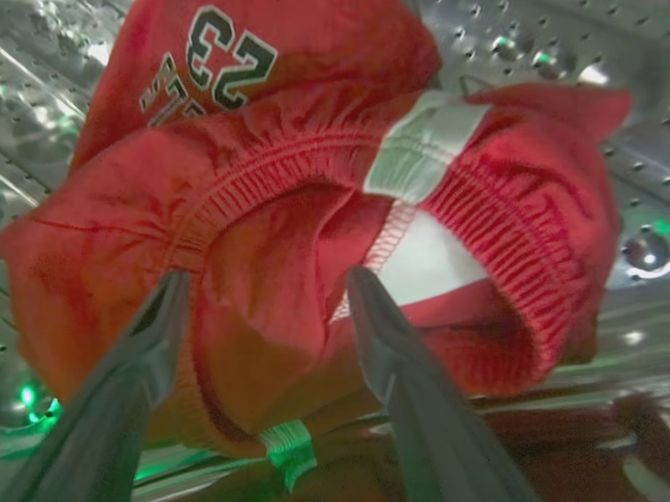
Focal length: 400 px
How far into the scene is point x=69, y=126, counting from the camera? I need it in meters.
Depth: 0.188 meters.

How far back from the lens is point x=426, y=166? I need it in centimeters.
About 12.6 centimeters from the camera.

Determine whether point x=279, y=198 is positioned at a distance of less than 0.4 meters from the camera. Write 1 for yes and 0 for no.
1

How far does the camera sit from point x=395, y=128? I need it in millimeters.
I'd estimate 132 millimeters.

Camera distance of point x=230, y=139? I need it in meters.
About 0.152 meters.

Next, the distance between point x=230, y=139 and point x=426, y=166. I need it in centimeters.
That's roughly 7.4 centimeters.

